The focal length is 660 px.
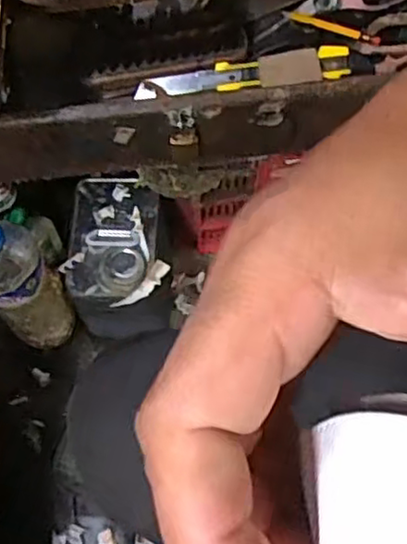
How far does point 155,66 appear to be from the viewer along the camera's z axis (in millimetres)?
616

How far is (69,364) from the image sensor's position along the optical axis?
973mm

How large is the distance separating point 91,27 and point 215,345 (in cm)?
57.8

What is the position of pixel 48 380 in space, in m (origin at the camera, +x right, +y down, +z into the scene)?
(-0.222, 0.154, 0.964)

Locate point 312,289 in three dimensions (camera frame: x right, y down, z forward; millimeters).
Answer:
(23, 3, 143)

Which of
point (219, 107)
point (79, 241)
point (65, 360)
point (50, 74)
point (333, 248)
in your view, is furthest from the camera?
point (65, 360)

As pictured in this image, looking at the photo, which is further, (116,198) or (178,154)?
(116,198)

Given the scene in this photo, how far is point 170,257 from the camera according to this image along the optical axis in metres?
1.007

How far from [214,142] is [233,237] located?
0.443m

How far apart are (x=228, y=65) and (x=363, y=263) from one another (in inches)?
19.91

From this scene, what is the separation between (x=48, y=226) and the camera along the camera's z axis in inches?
29.75

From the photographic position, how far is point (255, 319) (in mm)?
141

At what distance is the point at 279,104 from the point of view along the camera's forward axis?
54.8 centimetres

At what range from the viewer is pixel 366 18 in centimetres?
65.2

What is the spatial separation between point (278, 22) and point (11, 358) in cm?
60.2

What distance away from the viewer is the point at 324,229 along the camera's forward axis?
0.143 meters

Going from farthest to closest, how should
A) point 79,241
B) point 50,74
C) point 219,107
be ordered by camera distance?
point 79,241, point 50,74, point 219,107

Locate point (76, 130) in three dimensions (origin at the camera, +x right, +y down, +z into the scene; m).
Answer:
(-0.107, -0.119, 0.547)

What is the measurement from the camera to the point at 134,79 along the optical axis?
0.618 meters

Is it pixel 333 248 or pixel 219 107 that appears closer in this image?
pixel 333 248

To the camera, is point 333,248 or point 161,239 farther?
point 161,239

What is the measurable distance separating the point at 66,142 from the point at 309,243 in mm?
451

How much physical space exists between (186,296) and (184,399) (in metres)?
0.869
